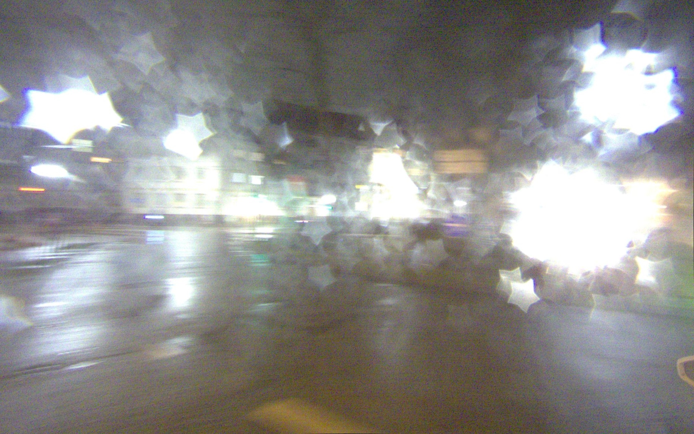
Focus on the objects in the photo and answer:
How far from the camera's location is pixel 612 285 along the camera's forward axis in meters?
6.76

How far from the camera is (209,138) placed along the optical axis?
4250 cm

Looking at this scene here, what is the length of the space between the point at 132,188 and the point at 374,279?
45.3 m

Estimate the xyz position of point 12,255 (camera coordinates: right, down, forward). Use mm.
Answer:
(-5893, 609, 6222)

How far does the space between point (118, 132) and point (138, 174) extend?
14799mm

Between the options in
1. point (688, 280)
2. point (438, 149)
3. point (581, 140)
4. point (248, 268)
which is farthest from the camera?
point (581, 140)

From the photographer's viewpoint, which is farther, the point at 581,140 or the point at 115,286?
the point at 581,140

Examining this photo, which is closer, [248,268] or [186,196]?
[248,268]

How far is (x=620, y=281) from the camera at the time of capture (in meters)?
6.92

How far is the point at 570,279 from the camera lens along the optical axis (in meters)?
7.34

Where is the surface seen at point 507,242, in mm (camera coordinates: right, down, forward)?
(4270, 595, 9640)

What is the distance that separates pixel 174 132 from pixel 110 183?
17.0 m

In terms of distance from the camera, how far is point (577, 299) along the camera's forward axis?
6731mm

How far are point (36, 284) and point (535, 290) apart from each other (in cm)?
993

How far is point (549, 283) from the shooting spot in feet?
23.3

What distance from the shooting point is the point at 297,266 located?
10.1 meters

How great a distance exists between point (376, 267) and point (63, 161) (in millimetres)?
62155

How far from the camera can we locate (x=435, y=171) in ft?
28.8

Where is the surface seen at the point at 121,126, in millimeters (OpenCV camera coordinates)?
(-35347, -13825, 55153)

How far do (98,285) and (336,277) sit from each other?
16.0ft

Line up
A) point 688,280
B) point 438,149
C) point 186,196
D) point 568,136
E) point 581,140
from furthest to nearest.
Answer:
1. point 186,196
2. point 568,136
3. point 581,140
4. point 438,149
5. point 688,280

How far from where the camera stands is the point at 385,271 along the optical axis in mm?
9031

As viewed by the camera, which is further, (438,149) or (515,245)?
(515,245)
